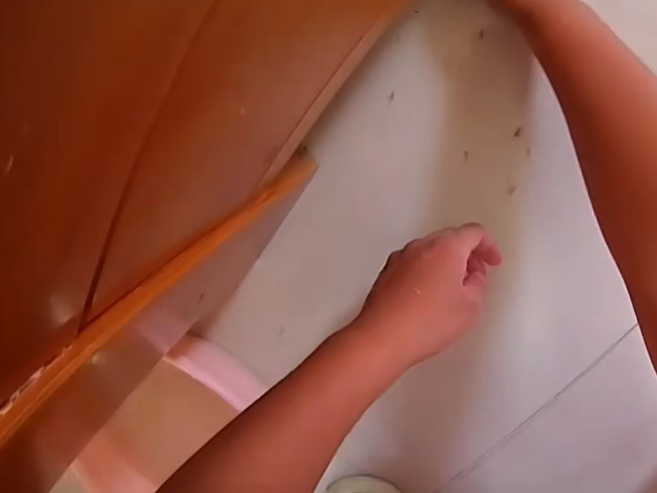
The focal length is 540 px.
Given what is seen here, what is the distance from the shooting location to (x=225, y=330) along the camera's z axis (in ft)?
1.774

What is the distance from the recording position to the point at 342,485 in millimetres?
578

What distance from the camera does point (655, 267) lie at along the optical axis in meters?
0.213

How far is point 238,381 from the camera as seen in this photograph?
49.1cm

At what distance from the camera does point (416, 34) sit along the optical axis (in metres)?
0.395

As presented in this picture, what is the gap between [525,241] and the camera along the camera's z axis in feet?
1.400

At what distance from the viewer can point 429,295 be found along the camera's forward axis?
32.4 centimetres

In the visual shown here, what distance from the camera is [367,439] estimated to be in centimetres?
55.0

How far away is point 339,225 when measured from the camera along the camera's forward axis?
0.467 meters
